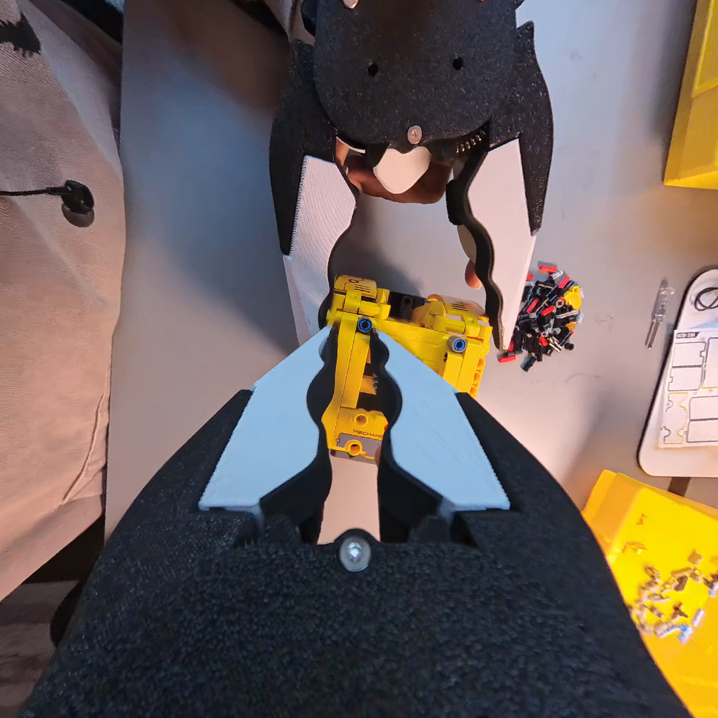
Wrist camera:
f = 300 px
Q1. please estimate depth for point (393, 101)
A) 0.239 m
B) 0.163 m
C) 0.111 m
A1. C

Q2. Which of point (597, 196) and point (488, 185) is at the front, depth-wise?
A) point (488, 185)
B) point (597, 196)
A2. A

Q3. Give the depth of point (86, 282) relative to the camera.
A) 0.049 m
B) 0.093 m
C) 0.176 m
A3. C

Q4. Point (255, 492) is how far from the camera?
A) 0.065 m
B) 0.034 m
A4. A

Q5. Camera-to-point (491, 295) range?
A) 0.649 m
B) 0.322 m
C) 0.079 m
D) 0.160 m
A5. D

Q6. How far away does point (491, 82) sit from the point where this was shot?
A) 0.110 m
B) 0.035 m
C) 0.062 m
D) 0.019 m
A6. A

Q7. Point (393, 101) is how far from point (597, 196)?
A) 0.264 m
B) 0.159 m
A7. A

